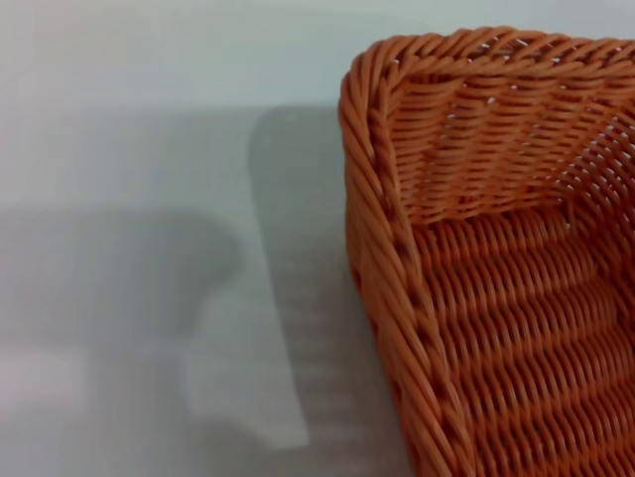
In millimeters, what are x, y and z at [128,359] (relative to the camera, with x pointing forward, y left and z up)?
(227, 68, -44)

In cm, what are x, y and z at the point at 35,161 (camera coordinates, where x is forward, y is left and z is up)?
(24.7, 11.1, 3.2)

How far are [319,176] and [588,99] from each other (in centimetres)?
11.8

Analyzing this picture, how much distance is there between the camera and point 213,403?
0.752ft

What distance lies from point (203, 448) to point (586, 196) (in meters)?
0.217

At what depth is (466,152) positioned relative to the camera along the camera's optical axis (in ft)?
0.825

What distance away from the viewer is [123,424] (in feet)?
0.712

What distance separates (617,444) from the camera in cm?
26.3

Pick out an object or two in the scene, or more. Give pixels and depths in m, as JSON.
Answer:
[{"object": "orange basket", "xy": [372, 169], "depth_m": 0.179}]

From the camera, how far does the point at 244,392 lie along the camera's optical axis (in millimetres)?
235

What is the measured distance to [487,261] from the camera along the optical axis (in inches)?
11.13

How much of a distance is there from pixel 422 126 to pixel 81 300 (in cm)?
14.4

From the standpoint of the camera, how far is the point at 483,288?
275 mm

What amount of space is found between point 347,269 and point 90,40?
157mm

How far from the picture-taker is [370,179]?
0.178m
